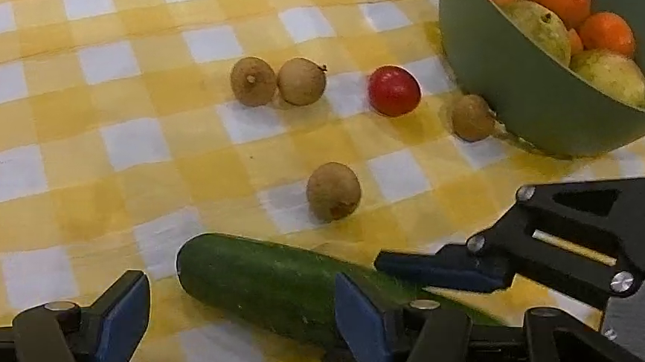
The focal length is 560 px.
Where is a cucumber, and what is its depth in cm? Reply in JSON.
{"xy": [274, 285], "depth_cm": 20.2}
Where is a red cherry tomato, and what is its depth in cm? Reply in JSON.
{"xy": [393, 91], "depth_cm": 30.1}
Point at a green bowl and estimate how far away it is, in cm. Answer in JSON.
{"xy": [546, 105], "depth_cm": 27.1}
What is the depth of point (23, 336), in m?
0.089
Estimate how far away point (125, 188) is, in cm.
26.1
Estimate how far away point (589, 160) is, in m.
0.322
